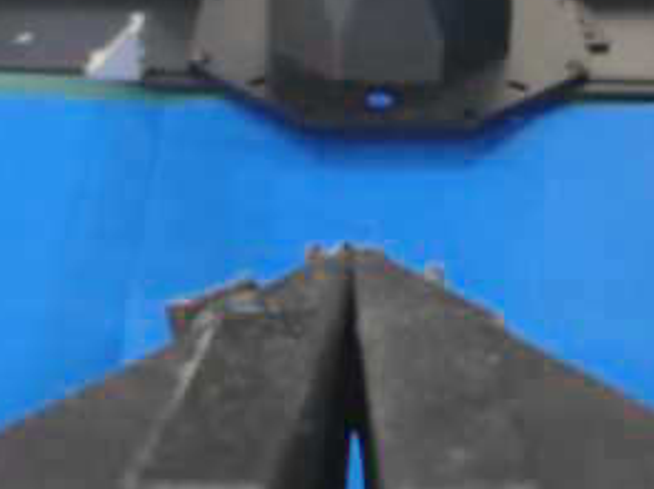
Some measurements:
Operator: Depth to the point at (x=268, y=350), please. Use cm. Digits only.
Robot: 11.4
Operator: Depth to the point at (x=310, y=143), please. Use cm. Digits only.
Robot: 77.2
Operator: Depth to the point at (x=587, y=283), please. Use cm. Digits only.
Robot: 67.7
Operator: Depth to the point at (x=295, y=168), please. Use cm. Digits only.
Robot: 75.0
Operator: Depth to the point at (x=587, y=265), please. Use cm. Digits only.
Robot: 68.8
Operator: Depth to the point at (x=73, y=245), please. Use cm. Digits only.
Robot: 69.2
